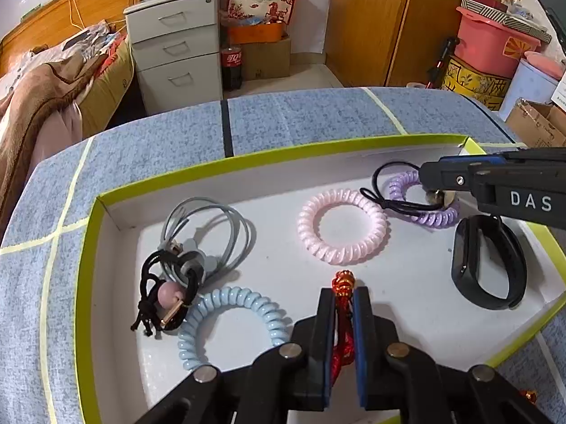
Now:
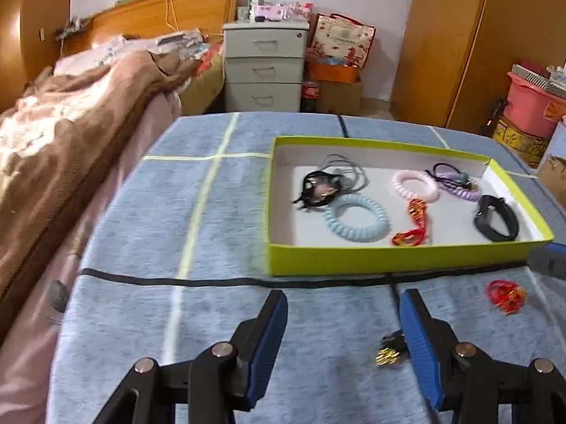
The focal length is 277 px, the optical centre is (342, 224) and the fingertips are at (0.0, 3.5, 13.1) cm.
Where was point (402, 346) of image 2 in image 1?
out of view
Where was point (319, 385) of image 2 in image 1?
out of view
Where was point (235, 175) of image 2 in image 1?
[72, 270]
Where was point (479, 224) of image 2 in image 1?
[464, 282]
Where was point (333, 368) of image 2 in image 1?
out of view
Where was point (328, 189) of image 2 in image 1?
[176, 291]
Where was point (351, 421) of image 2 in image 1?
out of view
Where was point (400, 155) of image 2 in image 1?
[319, 163]
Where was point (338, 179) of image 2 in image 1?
[191, 266]
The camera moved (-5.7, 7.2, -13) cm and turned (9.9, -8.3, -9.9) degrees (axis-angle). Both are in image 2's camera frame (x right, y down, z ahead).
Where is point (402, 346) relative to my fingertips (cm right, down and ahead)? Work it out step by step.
In image 1: out of view, so can't triangulate
Depth ≈ 15.9 cm
Right of the camera ≈ 3.7 cm
Down from the camera ≈ 7.6 cm
From the fingertips = (right, down, depth) − fingertips = (3.7, 7.6, 15.9) − (0.0, 3.5, 13.1) = (3.7, 4.1, 2.8) cm
If I closed now, would that point be between the fingertips? no
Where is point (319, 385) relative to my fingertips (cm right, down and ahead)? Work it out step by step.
In image 1: out of view, so can't triangulate
Depth ≈ 14.2 cm
Right of the camera ≈ -1.4 cm
Down from the camera ≈ 9.4 cm
From the fingertips = (right, down, depth) − fingertips = (-1.4, 9.4, 14.2) − (0.0, 3.5, 13.1) = (-1.4, 5.9, 1.1) cm
If I closed now, would that point be between the fingertips? no
